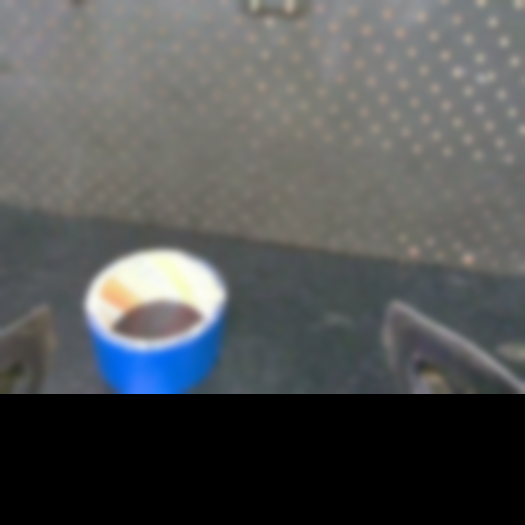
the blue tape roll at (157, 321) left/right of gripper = Left
